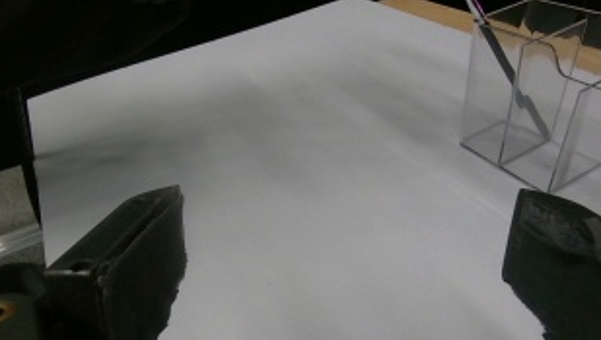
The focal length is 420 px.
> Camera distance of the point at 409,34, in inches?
21.3
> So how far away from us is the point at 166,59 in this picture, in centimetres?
58.5
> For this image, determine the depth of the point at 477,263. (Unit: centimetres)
25.1
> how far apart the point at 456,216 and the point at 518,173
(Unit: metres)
0.061
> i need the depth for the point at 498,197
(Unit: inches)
11.5
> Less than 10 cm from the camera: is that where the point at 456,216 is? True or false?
False.
